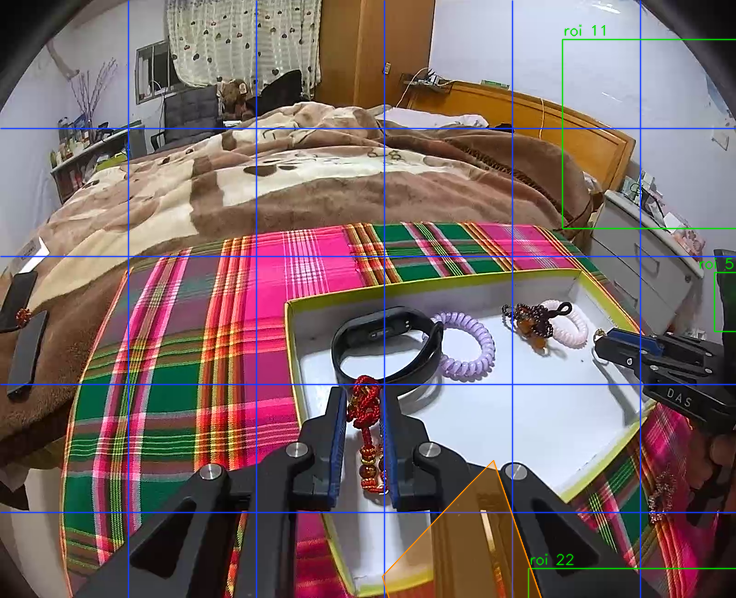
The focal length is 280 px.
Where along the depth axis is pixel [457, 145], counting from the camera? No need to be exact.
about 31 inches
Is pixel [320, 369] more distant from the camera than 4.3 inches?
yep
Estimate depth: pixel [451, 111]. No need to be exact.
about 51 inches
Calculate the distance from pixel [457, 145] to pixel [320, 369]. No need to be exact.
about 37 inches
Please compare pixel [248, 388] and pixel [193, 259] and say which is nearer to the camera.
pixel [248, 388]
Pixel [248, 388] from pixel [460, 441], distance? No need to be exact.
about 5 inches
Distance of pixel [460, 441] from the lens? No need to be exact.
about 5 inches
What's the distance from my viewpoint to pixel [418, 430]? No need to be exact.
about 4 inches
